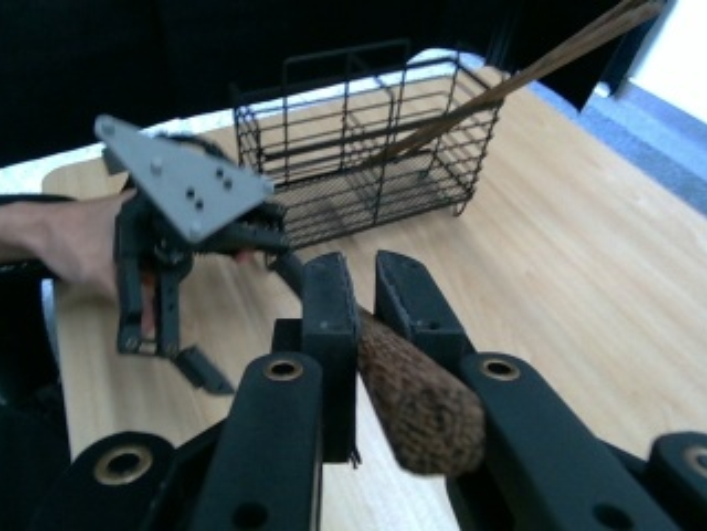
(1) What's the distance from my viewpoint to the spot at (469, 321)?
Solution: about 0.401 m
(2) Say the depth of the spot at (681, 76).
Solution: about 1.733 m
(3) Does the spot at (3, 56) appear deeper in the image than the spot at (524, 492)? (Y/N)
Solution: Y
(4) Which object has the greater depth, the spot at (5, 394) or the spot at (341, 381)?
Solution: the spot at (5, 394)
(5) how about the spot at (270, 410), is it farther than 0.05 m from the camera
(Y/N)
Solution: Y
